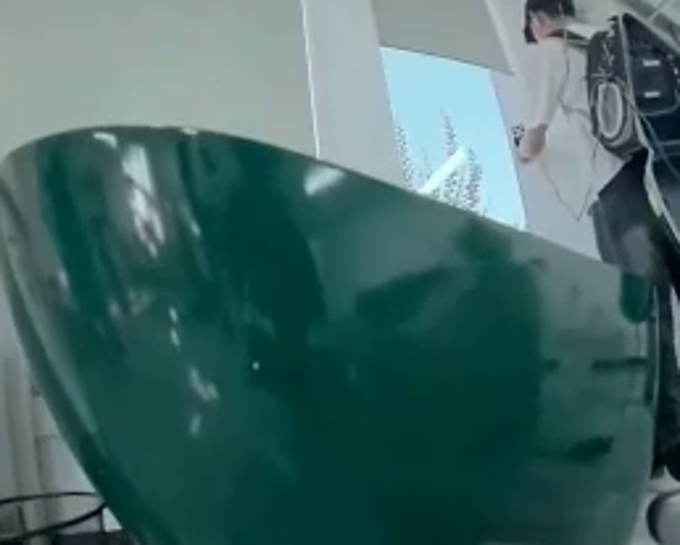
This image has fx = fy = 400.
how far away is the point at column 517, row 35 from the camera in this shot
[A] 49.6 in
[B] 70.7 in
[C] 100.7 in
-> B
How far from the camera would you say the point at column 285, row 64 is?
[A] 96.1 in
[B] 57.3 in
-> B
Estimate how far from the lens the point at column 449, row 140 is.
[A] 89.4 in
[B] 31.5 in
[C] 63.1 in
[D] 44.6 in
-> C
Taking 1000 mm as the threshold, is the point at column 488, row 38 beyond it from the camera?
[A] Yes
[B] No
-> A
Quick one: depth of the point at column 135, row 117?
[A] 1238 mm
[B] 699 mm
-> A
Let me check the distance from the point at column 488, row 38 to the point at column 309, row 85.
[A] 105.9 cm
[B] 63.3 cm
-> A
